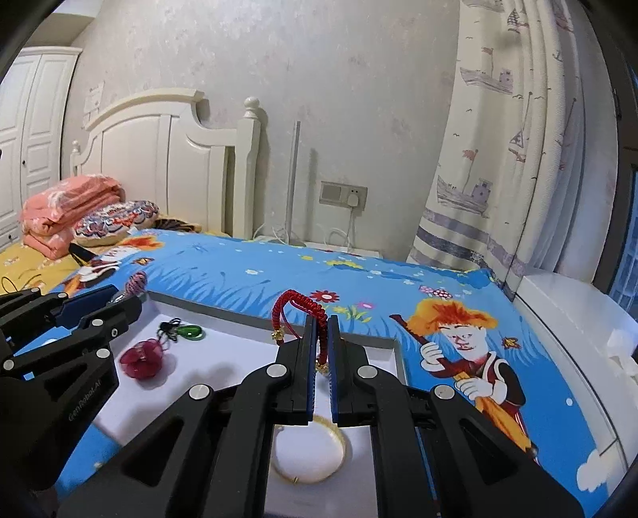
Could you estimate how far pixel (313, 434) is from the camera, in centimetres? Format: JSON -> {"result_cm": 15.5}
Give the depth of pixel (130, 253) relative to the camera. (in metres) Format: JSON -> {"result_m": 0.374}
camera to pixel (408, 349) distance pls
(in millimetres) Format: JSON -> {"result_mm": 259}
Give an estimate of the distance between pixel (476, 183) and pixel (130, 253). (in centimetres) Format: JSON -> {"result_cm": 81.0}
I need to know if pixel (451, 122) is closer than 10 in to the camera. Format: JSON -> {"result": false}
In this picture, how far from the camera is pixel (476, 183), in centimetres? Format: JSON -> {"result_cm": 52.3}
